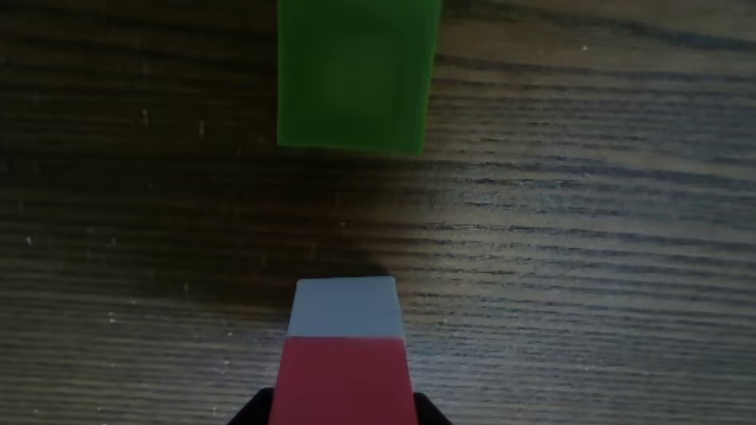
Which vertical direction in the frame gets the pale cube located at (x=344, y=307) over to the red cube located at (x=343, y=397)? down
camera frame: the location of the green cube located at (x=354, y=70) relative to the pale cube located at (x=344, y=307), as left/right, up/down, forward/back distances? Report lengths in centimeters. right by 0.1, up by 4.2, back by 3.6
